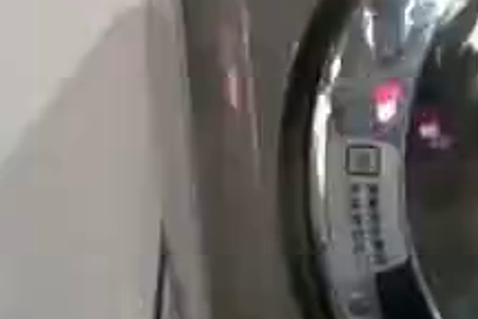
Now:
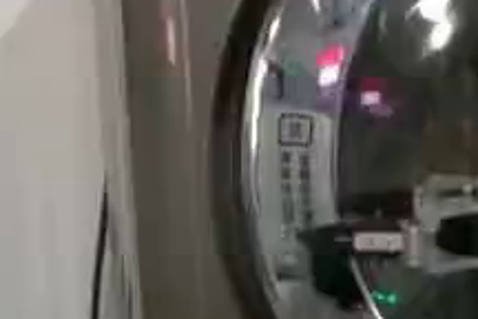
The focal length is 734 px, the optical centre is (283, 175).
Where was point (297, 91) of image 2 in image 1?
[360, 124]
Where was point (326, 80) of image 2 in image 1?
[385, 115]
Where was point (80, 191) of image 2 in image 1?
[139, 237]
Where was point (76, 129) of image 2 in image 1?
[133, 176]
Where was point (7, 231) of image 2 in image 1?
[69, 278]
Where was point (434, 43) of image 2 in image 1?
out of view
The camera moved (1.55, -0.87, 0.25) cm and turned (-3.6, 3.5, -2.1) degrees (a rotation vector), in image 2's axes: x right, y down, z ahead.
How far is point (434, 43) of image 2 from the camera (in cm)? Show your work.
Match in image 1: out of view, so can't triangulate
Depth by eye ≈ 61.0 cm
